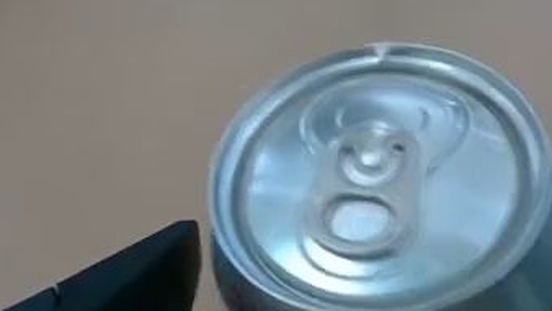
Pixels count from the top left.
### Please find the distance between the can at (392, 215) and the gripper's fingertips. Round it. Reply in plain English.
The separation between the fingertips and the can at (392, 215) measures 0.03 meters.

